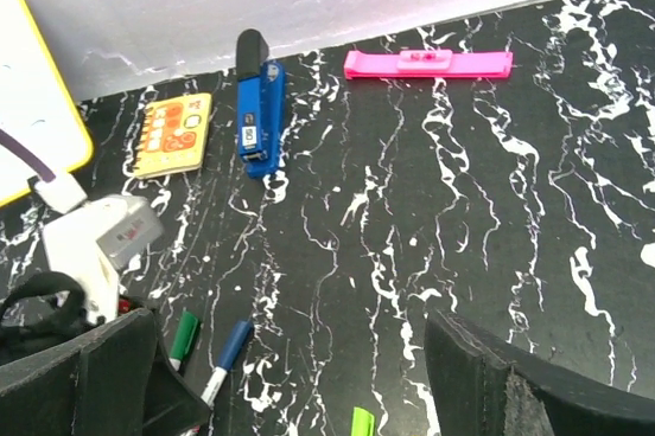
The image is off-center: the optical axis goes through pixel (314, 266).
[request] The pink bar's position minus the fingertip position, in camera axes x right, y down, z forward, units of meters: what is it?
[reply] (0.103, -0.213, 0.300)
[request] Relative to the camera, where is the blue stapler? Axes are x right, y down, z forward; units are meters.
[reply] (-0.053, -0.186, 0.452)
